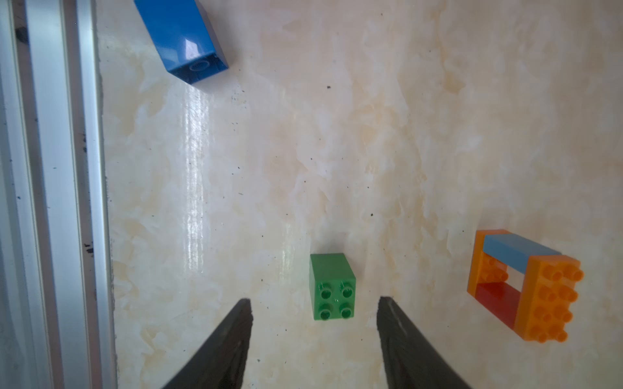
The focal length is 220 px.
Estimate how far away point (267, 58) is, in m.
0.165
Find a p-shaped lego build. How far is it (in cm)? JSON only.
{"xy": [533, 311], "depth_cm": 16.7}
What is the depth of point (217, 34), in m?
0.158
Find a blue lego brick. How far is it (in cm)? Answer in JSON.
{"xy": [176, 20], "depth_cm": 12.7}
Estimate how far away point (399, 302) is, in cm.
22.1
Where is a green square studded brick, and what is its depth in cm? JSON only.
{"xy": [332, 277], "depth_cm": 16.5}
